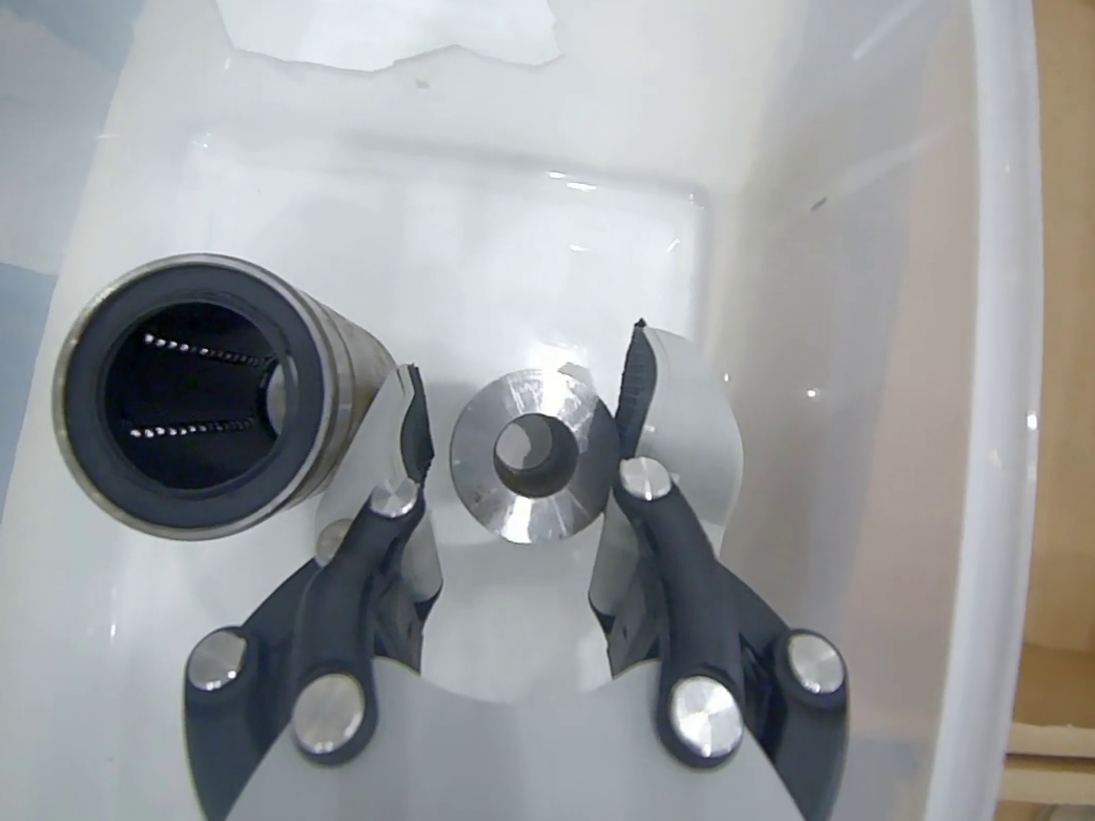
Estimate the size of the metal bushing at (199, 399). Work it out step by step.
Real size ~ 5.3 cm
Edges: (75, 324), (329, 477)
Apparent size = sqrt((329 - 75)**2 + (477 - 324)**2) = 297 px
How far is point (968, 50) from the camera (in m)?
0.08
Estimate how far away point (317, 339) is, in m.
0.09
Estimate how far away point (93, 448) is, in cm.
8.6
